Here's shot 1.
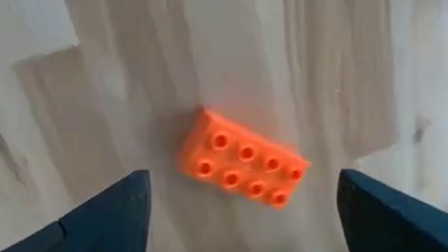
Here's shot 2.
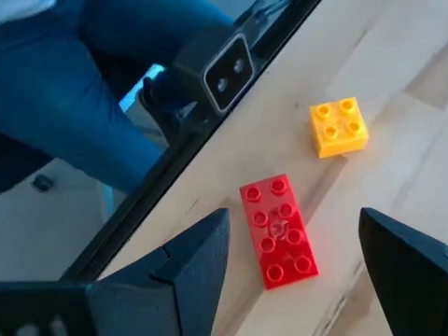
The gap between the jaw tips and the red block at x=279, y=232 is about 7.2 cm.
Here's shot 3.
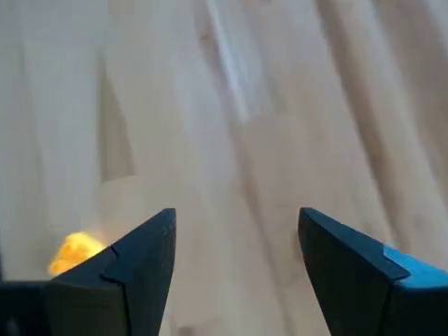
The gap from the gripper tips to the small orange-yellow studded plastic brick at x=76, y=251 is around 16.9 cm.
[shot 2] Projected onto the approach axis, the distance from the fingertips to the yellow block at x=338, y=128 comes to 10.0 cm.
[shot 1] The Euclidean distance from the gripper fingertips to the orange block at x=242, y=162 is 10.0 cm.
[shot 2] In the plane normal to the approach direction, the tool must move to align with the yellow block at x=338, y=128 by 3.4 cm to the right and 1.1 cm up.
